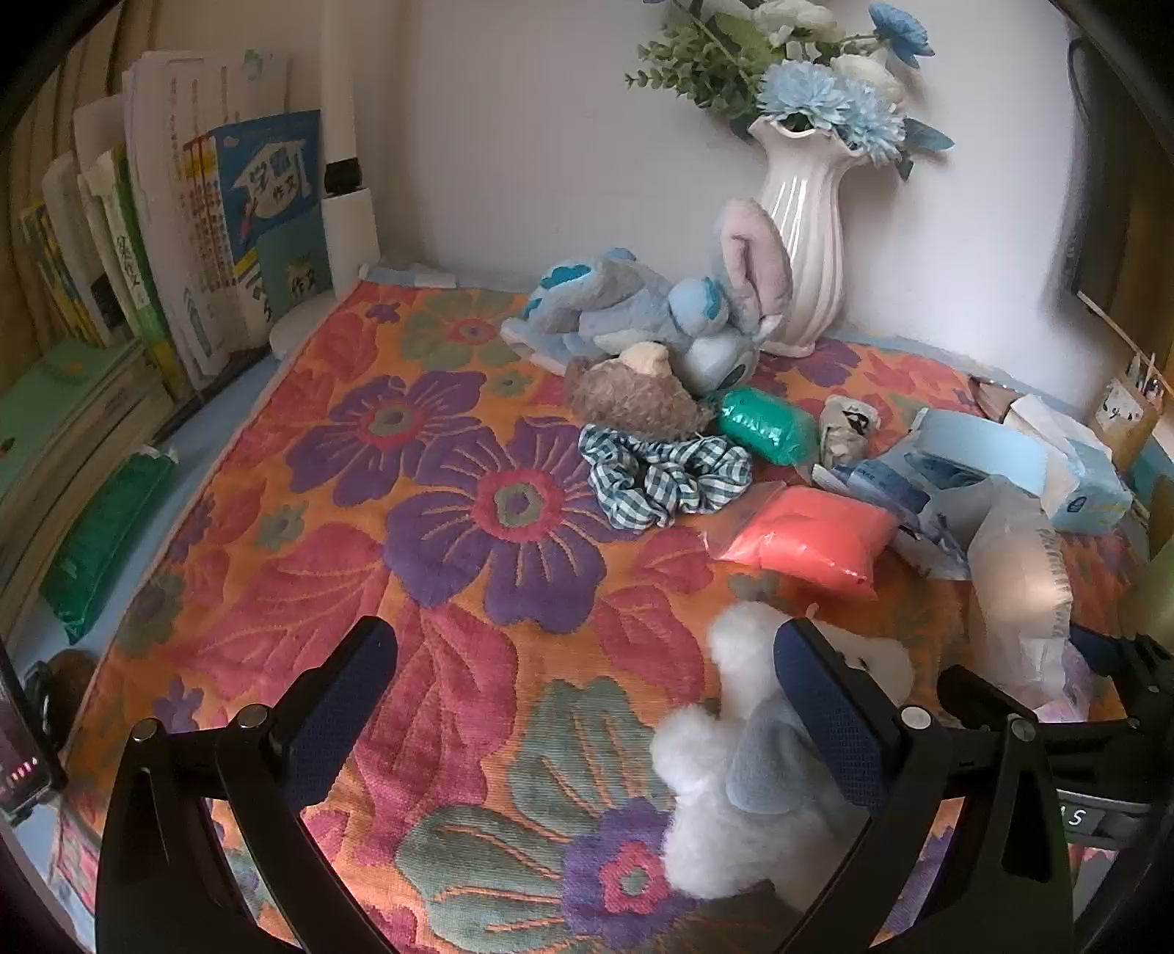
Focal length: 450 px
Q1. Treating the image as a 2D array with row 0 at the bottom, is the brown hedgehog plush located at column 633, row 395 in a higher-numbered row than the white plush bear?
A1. Yes.

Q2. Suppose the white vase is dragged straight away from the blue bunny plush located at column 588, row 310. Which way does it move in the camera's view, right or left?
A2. Right.

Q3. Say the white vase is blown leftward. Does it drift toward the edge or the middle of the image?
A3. The middle.

